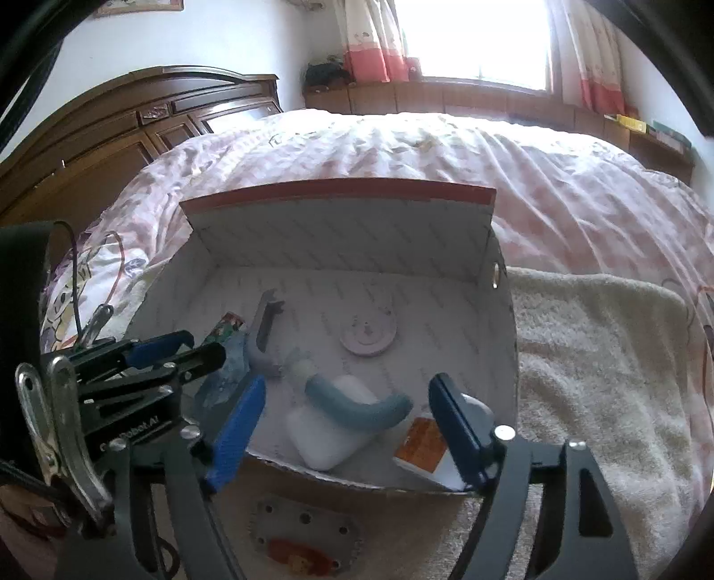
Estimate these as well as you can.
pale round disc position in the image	(367, 335)
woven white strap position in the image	woven white strap not found
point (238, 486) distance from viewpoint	141 mm
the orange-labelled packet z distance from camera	111 mm
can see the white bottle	true
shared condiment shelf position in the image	not in this picture
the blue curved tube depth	134 mm
